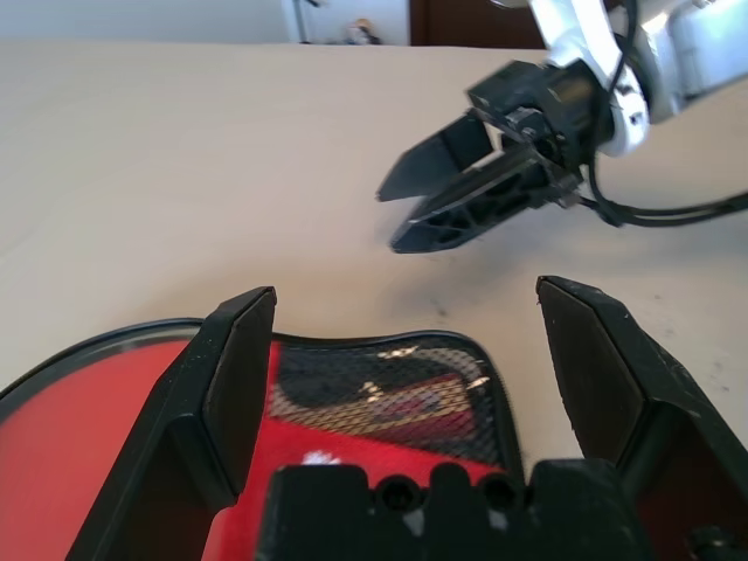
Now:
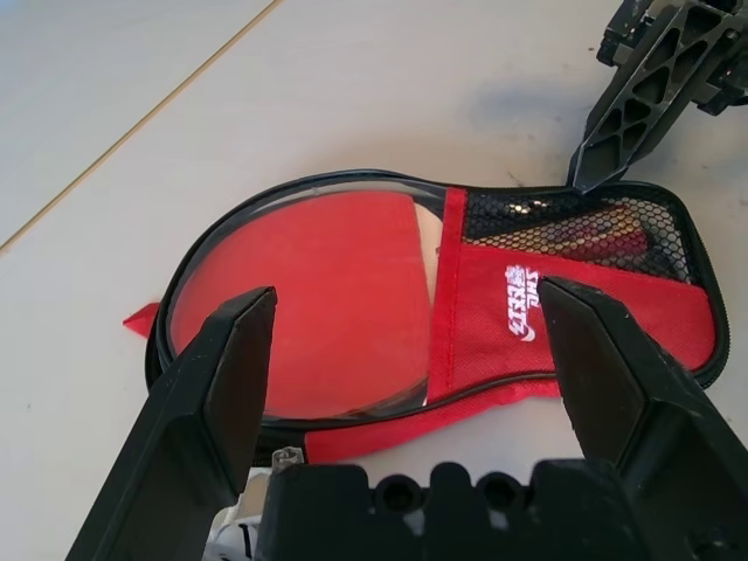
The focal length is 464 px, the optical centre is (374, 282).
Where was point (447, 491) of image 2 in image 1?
on the gripper
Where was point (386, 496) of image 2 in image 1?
on the gripper
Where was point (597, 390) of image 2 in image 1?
on the gripper
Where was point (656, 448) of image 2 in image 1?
on the gripper
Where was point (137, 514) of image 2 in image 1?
on the gripper
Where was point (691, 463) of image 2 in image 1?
on the gripper
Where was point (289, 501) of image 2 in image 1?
on the gripper
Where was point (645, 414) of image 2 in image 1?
on the gripper
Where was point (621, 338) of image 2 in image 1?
on the gripper
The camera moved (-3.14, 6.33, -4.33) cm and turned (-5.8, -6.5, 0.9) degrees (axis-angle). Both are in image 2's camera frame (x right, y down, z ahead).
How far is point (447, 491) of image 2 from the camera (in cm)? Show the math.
Match in image 1: it moves with the camera, so can't triangulate
Estimated depth ≈ 6.2 cm
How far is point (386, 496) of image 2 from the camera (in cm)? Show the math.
Match in image 1: it moves with the camera, so can't triangulate
Estimated depth ≈ 6.5 cm
